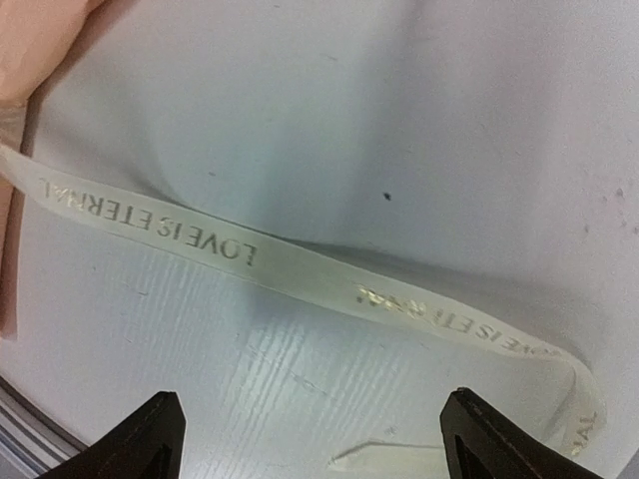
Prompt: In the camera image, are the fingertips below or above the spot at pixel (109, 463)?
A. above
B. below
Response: A

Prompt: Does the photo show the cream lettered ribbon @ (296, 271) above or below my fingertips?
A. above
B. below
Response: A

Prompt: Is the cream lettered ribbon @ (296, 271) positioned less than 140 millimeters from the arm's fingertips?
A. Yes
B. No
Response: A

